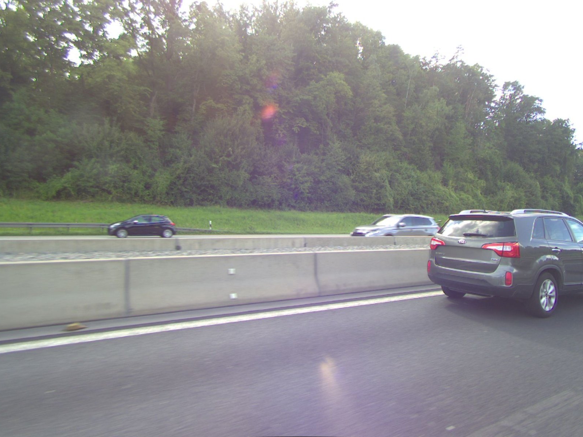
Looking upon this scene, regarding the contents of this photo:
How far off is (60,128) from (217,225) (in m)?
21.3

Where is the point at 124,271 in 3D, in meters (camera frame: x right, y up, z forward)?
(-2.59, -0.79, 5.64)

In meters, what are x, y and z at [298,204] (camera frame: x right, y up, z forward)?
(0.99, 1.84, 49.28)

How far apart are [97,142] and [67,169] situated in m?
5.90

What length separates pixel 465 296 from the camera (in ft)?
15.4

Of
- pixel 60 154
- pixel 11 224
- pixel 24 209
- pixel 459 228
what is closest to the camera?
pixel 459 228

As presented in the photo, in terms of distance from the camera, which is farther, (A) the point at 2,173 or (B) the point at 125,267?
(A) the point at 2,173

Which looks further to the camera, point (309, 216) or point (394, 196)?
point (394, 196)

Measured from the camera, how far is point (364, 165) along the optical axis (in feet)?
186

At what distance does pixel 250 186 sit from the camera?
1775 inches

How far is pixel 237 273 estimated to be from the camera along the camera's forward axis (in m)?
6.49

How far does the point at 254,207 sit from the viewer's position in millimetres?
45072

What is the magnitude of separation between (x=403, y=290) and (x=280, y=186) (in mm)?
44239

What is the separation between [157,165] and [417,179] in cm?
4407

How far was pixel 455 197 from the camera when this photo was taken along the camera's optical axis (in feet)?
224

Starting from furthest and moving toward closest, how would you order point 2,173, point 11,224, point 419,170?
point 419,170 → point 2,173 → point 11,224

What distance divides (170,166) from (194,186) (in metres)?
3.39

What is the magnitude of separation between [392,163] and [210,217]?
118ft

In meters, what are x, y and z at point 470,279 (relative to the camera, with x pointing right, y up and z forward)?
(2.48, -0.80, 4.88)

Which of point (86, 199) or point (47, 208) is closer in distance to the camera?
point (47, 208)

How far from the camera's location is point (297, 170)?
49146 millimetres

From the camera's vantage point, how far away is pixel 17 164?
3424 centimetres

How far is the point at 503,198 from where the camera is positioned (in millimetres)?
77061
